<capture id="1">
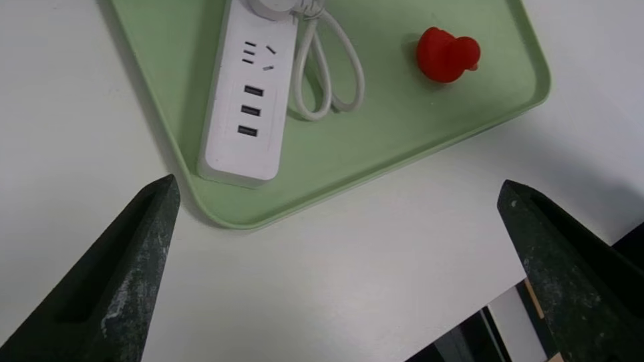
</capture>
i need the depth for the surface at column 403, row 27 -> 0.389 meters.
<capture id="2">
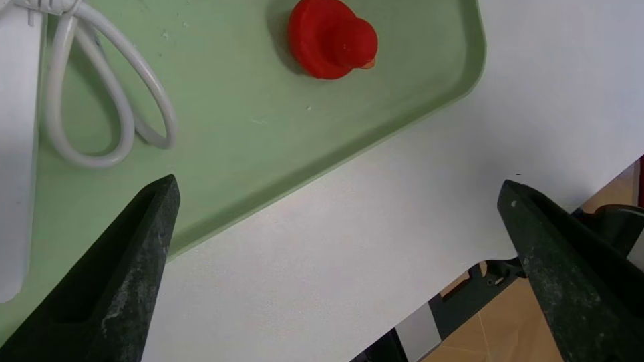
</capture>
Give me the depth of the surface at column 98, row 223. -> 0.211 meters.
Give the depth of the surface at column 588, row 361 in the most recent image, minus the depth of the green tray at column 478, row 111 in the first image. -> -0.323 meters.
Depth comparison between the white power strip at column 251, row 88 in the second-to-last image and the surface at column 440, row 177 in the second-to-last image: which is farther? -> The surface at column 440, row 177 in the second-to-last image.
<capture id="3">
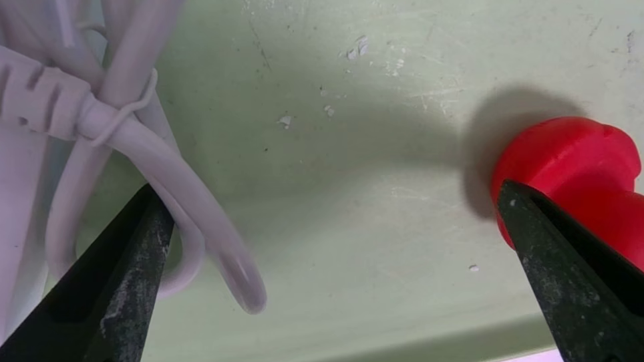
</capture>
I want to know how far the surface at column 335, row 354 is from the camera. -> 0.164 meters.
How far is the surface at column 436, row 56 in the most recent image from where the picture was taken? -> 0.124 meters.
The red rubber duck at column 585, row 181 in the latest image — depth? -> 0.125 meters.
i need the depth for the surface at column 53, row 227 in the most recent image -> 0.092 meters.
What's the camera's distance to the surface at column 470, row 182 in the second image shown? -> 0.352 meters.
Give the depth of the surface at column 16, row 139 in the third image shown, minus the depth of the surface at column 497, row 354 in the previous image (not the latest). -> -1.412 meters.
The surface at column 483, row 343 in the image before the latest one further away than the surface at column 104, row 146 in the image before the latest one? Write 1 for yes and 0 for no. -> 1
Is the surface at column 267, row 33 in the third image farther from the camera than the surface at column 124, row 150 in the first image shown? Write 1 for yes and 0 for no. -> 0
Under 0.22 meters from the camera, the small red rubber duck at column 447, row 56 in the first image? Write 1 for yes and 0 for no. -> 0
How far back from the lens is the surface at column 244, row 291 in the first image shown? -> 0.287 meters.
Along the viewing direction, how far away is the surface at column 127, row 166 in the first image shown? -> 0.271 meters.
